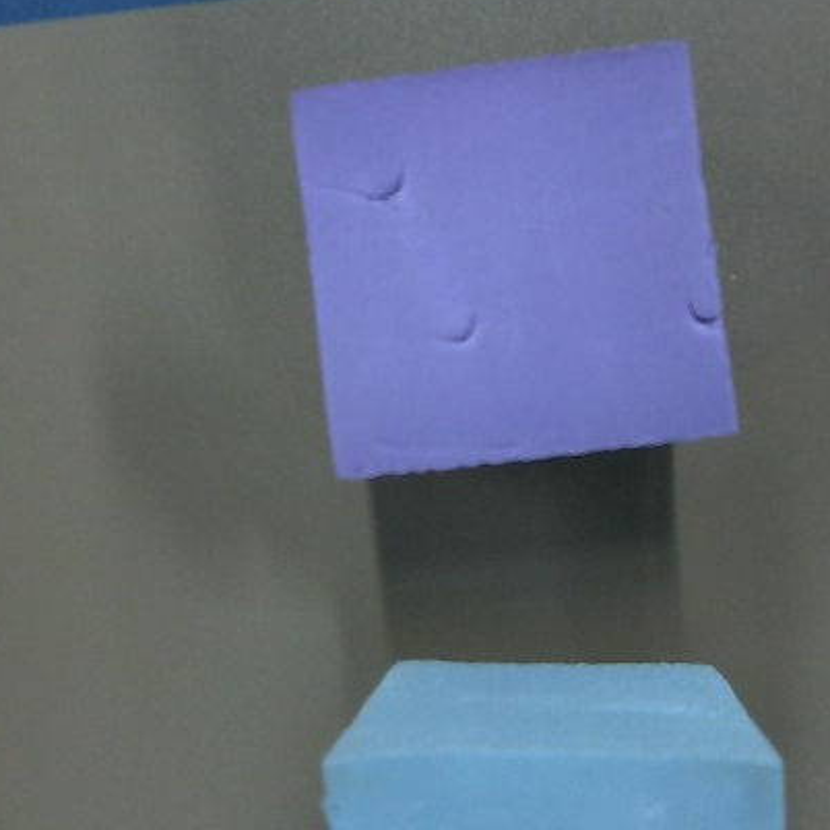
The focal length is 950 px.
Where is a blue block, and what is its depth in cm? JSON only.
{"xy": [457, 746], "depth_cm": 13.1}
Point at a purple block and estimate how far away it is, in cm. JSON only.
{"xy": [517, 292], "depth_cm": 14.2}
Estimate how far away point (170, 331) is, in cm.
20.7
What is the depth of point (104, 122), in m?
0.21
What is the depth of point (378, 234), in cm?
14.3
